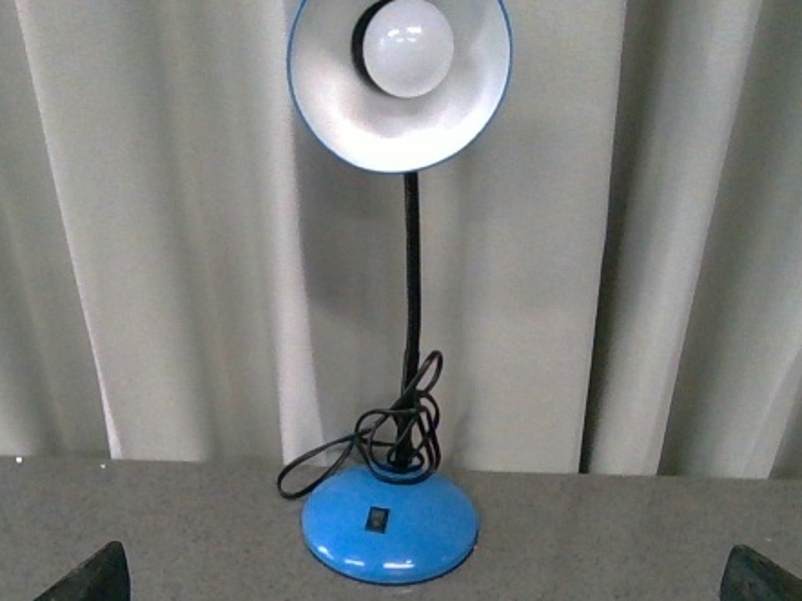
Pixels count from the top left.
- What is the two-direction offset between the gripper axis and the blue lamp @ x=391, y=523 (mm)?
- Move 19 mm right and 278 mm down.
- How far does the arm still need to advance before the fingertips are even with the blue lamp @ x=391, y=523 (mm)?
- About 343 mm along the axis.
